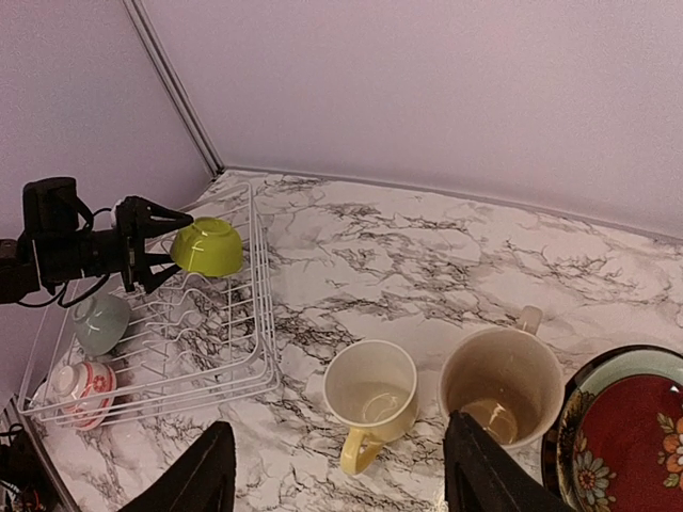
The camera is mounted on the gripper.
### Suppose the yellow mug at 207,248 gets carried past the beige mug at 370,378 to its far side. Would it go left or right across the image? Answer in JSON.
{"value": "right"}

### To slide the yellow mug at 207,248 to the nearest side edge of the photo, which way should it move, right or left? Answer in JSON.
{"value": "left"}

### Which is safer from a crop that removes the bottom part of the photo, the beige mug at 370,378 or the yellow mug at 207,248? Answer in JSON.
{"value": "the yellow mug"}

